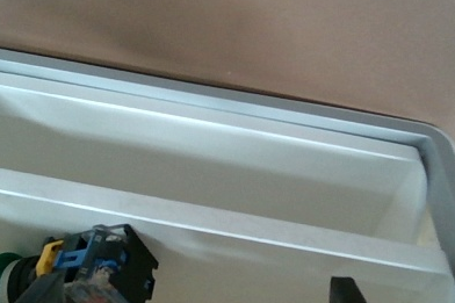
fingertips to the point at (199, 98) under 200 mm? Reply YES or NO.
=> YES
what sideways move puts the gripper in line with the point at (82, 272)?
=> Approximately 50 mm to the left.
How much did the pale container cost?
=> Can't tell from a photo.
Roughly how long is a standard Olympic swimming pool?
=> An Olympic swimming pool is 50 metres long.
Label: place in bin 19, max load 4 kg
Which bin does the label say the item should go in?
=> The label says it should go in bin 19.
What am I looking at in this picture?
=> A close view of a white, trough-like container with a grey rim beside a plain brownish surface, with black, blue and yellow parts poking in at the bottom left.
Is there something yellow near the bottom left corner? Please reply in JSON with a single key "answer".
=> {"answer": "yes"}
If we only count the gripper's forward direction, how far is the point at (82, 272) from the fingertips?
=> Around 27 mm forward.
